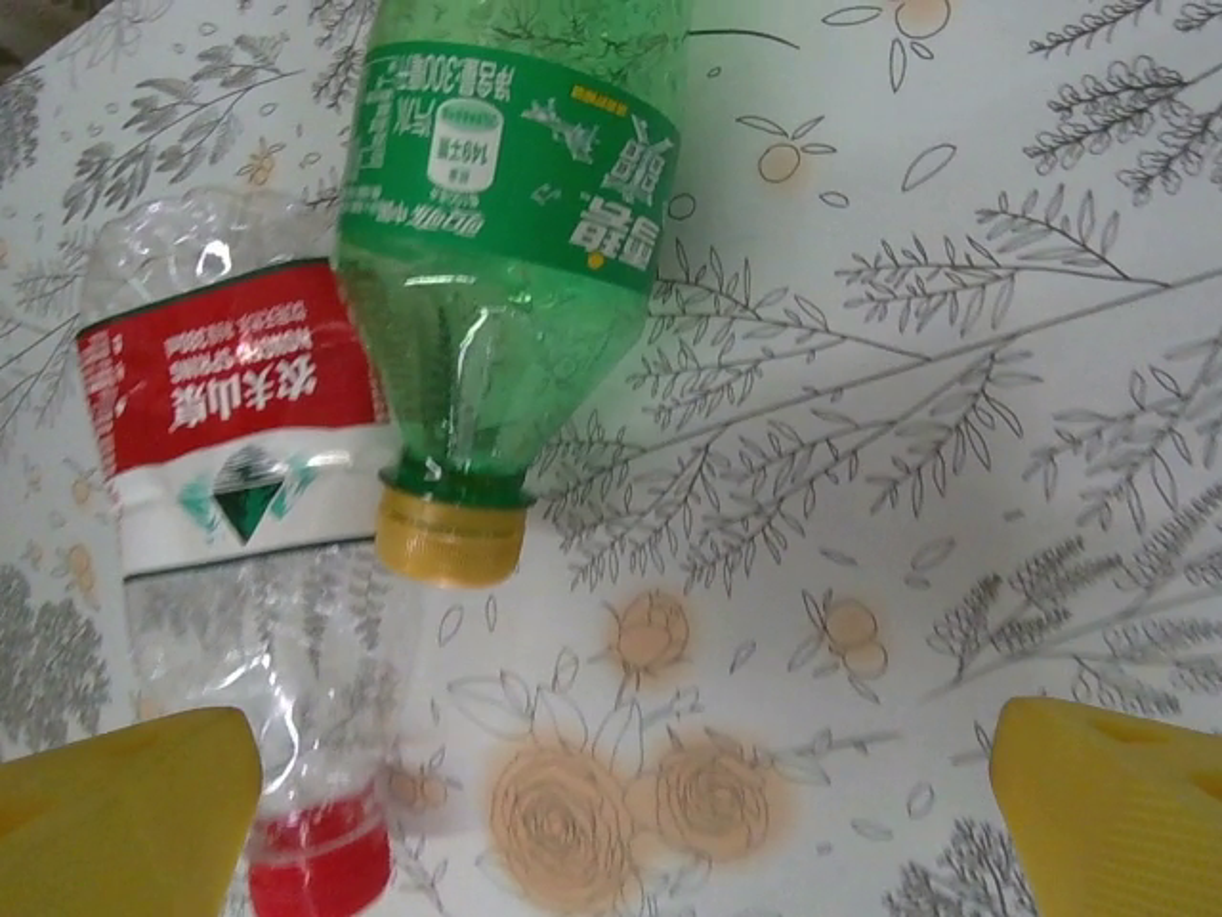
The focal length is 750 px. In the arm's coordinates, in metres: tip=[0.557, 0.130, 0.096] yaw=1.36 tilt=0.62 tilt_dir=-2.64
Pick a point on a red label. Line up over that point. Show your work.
Red label: pixel (220, 430)
Going straight down, the gripper lands at: (766, 625)
Offset right in the picture ≈ -0.114 m
Offset up in the picture ≈ 0.044 m
Picture right, in the arm's axes = (cos(yaw), sin(yaw)) = (cos(1.36), sin(1.36)) = (0.209, 0.978)
Picture up, in the arm's axes = (-sin(yaw), cos(yaw)) = (-0.978, 0.209)
Move = offset right * picture right + offset up * picture up = -0.114 * (0.209, 0.978) + 0.044 * (-0.978, 0.209) = (-0.067, -0.102) m
Goal = tip + move = (0.557, 0.130) + (-0.067, -0.102) = (0.490, 0.028) m
Distance to move = sqrt((-0.067)^2 + (-0.102)^2) = 0.122 m
Lined up before the move (within 0.02 m)? 0.122 >= 0.02, so no
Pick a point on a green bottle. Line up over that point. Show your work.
Green bottle: pixel (518, 251)
Going straight down, the gripper lands at: (766, 625)
Offset right in the picture ≈ -0.026 m
Offset up in the picture ≈ 0.070 m
Picture right, in the arm's axes = (cos(yaw), sin(yaw)) = (cos(1.36), sin(1.36)) = (0.209, 0.978)
Picture up, in the arm's axes = (-sin(yaw), cos(yaw)) = (-0.978, 0.209)
Move = offset right * picture right + offset up * picture up = -0.026 * (0.209, 0.978) + 0.070 * (-0.978, 0.209) = (-0.074, -0.011) m
Goal = tip + move = (0.557, 0.130) + (-0.074, -0.011) = (0.483, 0.119) m
Distance to move = sqrt((-0.074)^2 + (-0.011)^2) = 0.075 m
Lined up before the move (within 0.02 m)? 0.075 >= 0.02, so no
